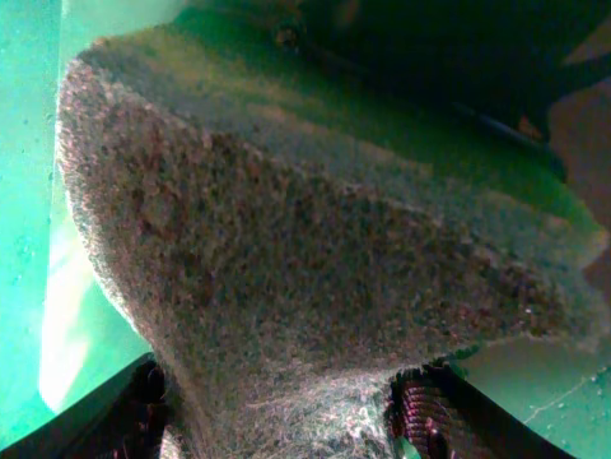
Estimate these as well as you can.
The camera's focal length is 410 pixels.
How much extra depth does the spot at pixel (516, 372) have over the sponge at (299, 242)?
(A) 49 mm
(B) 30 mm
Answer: B
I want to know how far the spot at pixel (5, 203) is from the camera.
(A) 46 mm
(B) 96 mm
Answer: B
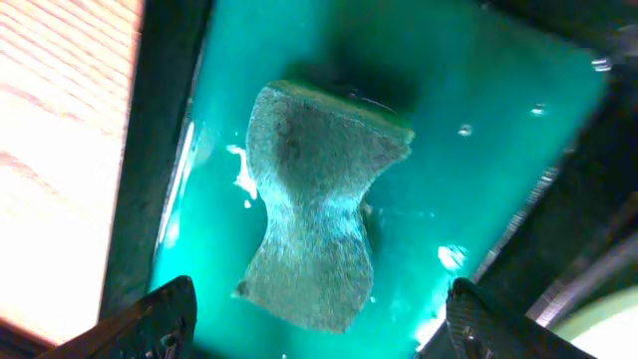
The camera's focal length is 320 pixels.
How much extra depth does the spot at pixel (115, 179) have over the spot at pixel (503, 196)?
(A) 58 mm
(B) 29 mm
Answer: B
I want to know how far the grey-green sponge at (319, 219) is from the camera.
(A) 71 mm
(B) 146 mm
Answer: B
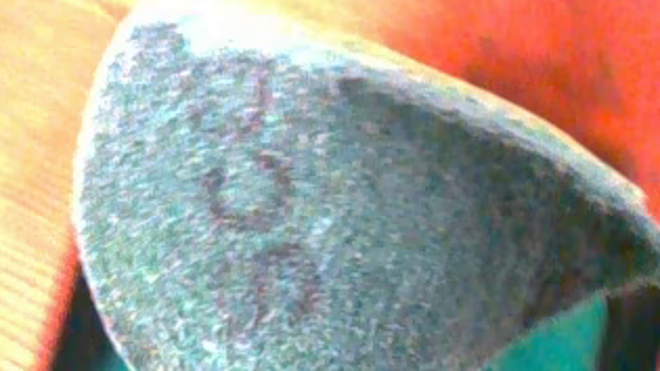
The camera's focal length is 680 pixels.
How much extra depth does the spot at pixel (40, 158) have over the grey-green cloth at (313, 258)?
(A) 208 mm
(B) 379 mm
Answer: A
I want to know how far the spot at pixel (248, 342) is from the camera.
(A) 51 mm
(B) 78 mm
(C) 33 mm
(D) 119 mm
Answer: B
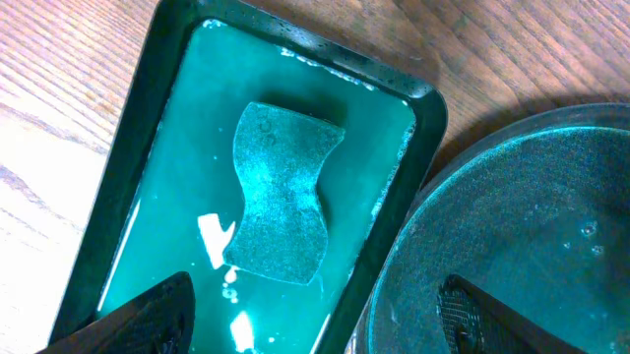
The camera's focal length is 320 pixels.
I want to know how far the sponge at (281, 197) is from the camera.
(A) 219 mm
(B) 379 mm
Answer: A
